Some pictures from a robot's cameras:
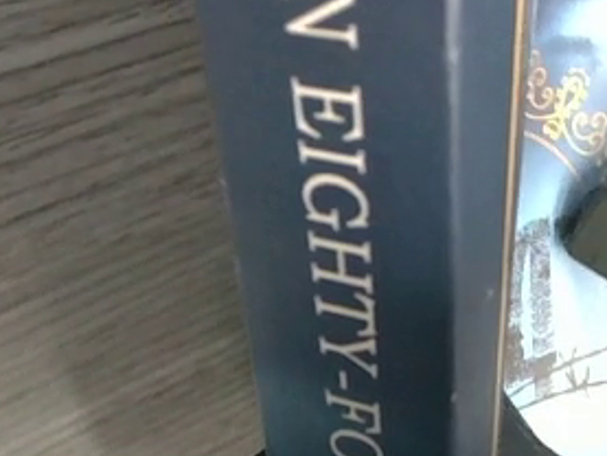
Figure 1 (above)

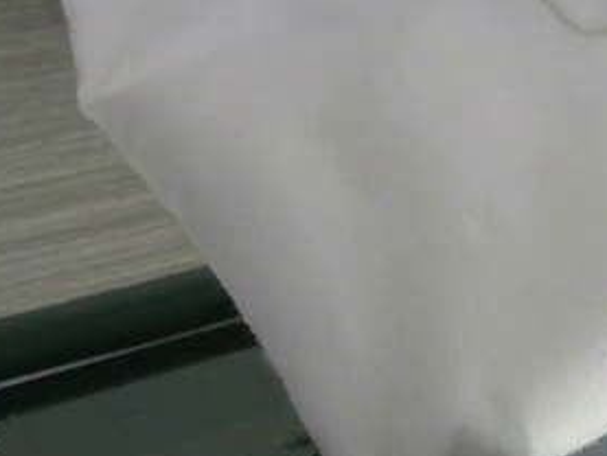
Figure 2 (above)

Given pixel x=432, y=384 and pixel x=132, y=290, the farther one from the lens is pixel x=132, y=290.
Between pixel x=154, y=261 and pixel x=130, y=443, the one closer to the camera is pixel x=154, y=261.
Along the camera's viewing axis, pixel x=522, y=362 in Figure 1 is 15 cm out.
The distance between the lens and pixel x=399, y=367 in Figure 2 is 11 cm.
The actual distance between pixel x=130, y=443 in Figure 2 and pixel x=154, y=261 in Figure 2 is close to 8 cm.
